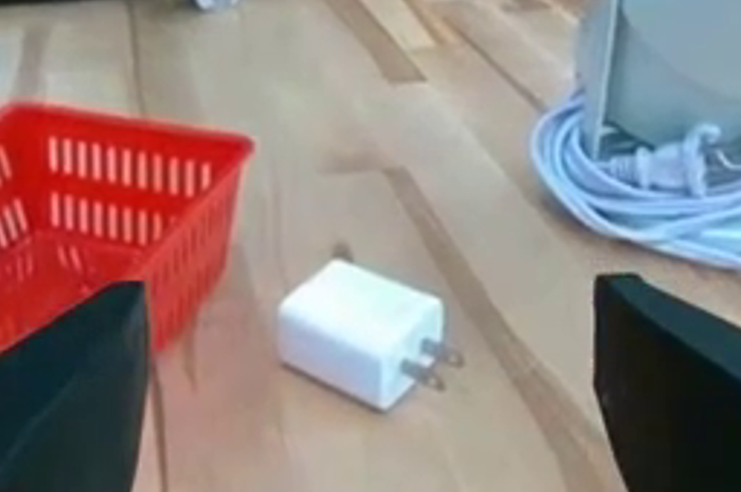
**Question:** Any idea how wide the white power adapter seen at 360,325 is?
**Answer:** 5.6 cm

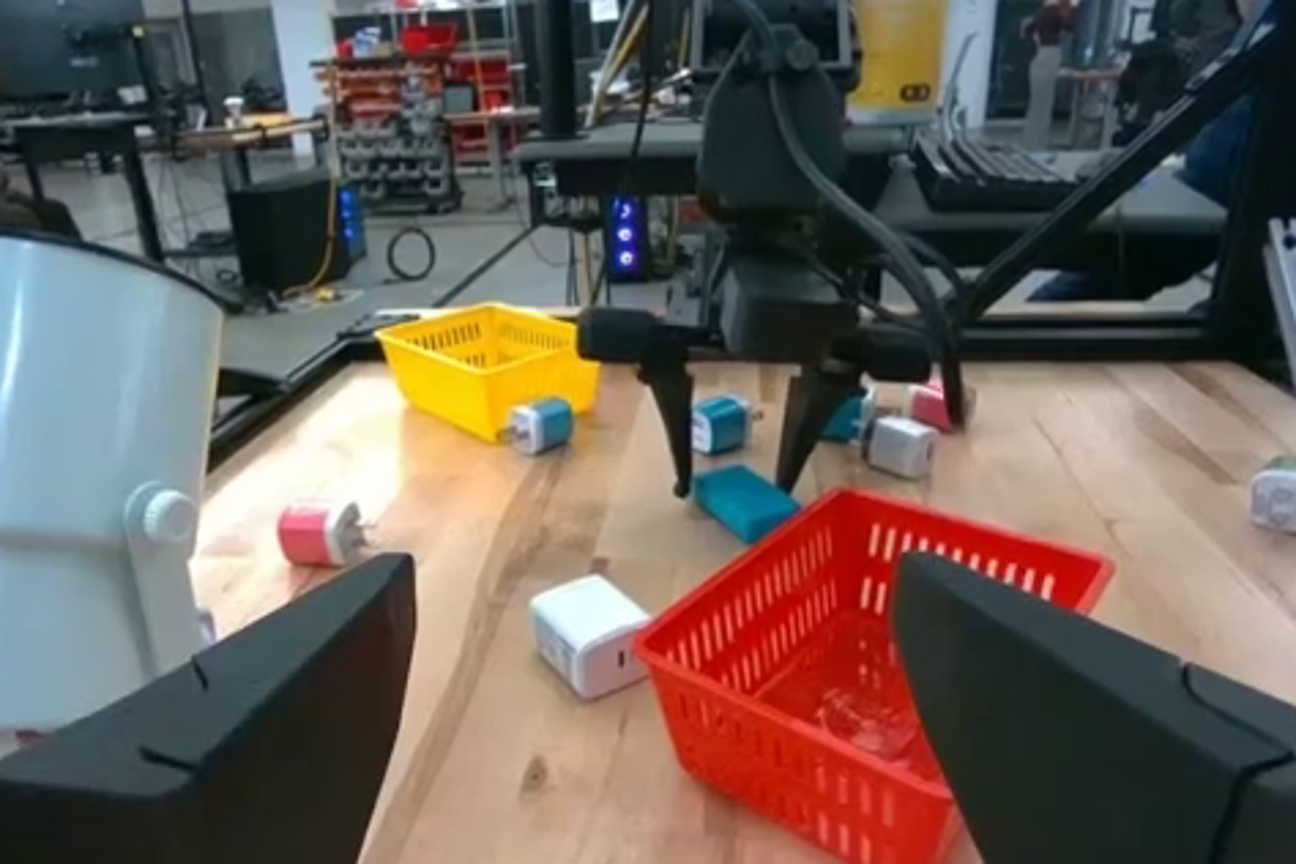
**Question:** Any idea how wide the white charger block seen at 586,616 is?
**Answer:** 4.6 cm

